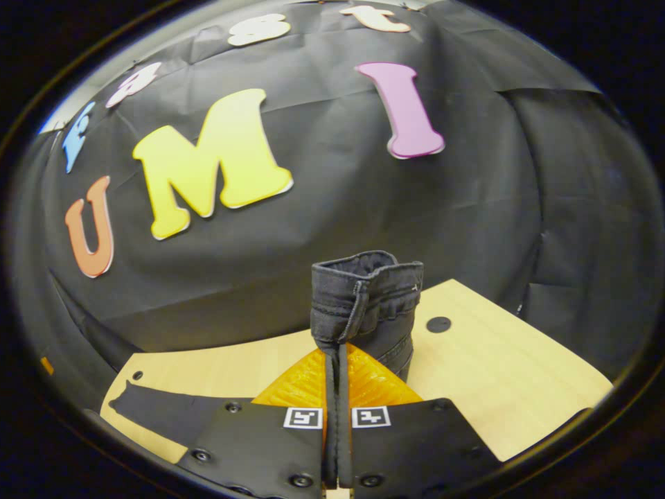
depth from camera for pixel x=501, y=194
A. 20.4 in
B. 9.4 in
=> A
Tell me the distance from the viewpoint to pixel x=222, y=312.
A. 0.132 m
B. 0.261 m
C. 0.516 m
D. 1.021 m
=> C
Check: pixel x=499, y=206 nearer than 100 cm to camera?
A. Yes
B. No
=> A
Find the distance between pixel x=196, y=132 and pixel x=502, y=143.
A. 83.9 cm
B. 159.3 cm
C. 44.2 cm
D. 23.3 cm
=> A
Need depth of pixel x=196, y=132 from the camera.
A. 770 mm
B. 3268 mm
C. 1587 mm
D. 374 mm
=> D
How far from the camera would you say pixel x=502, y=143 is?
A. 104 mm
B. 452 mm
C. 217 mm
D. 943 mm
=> B
